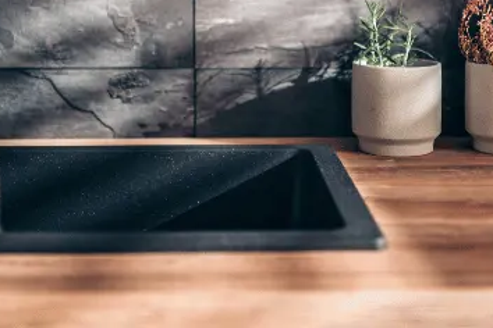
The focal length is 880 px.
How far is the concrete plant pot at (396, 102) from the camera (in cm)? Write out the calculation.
Opposite edges: (415, 59), (415, 156)
True size ≈ 14.5 cm
Size in the image = 156 − 59 = 97 px
Distance from the camera = focal length × true size ÷ size in the image = 880 × 14.5 ÷ 97 = 131.5 cm
